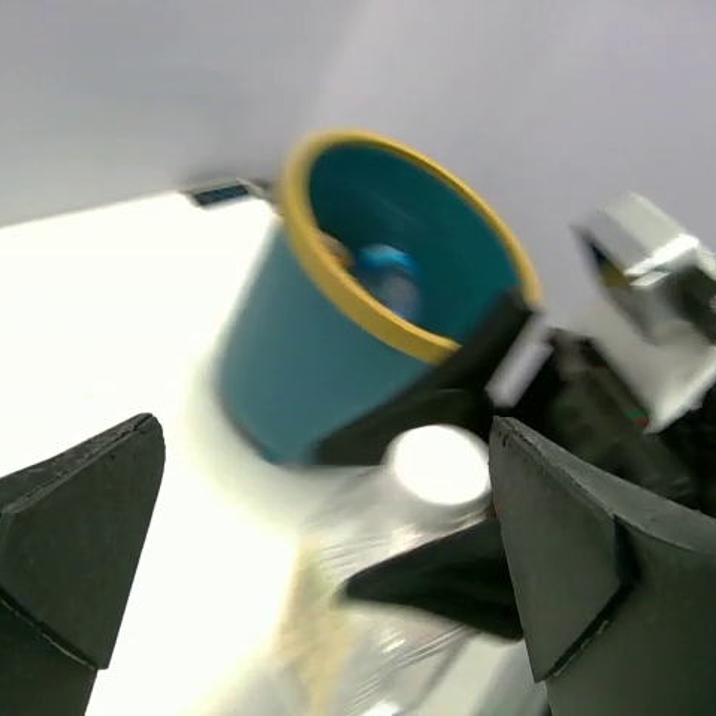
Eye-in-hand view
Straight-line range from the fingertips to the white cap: 10 centimeters.
